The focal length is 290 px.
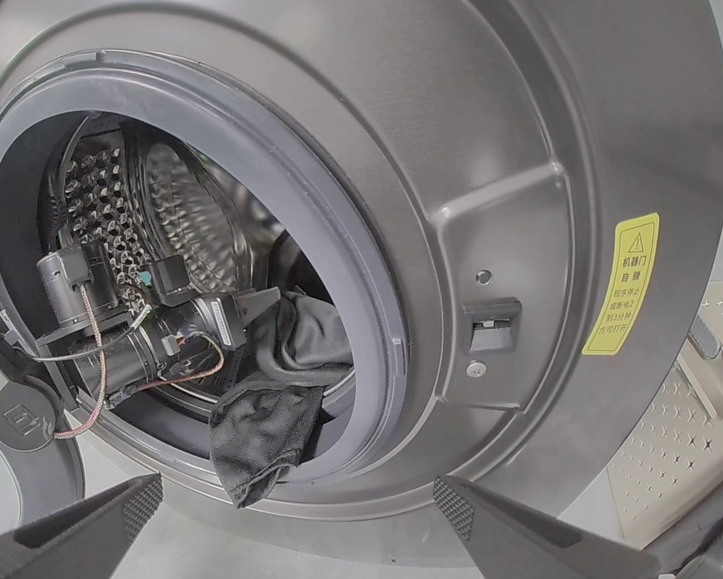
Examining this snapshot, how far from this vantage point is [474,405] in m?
0.13

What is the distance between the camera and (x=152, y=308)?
0.20 meters

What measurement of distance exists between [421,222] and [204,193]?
1.297 ft

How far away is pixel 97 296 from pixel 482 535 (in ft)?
0.82

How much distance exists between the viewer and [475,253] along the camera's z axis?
96 millimetres

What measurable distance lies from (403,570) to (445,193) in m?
0.49

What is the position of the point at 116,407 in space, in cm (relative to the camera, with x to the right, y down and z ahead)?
(-24.7, 11.7, 21.4)

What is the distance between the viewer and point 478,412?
136 mm

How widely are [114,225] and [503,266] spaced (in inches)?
19.28

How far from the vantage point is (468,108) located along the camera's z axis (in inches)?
2.88

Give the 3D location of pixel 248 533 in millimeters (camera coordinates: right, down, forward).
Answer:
(-165, 397, 350)

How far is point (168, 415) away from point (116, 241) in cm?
29.2

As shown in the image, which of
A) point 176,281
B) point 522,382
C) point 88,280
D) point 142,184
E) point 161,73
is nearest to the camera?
point 161,73

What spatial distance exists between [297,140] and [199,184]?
14.90 inches

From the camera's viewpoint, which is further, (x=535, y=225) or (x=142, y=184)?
(x=142, y=184)

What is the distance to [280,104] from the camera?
0.08 metres

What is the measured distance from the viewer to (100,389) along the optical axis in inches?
5.76

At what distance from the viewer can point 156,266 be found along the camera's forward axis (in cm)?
20.1

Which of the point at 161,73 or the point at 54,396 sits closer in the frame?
the point at 161,73

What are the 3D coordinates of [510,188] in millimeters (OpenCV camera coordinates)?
(44, -30, 83)

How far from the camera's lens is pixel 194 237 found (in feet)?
1.37

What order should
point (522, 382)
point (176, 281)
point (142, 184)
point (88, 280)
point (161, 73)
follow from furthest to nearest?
point (142, 184)
point (176, 281)
point (88, 280)
point (522, 382)
point (161, 73)

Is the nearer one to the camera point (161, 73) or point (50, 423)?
point (161, 73)
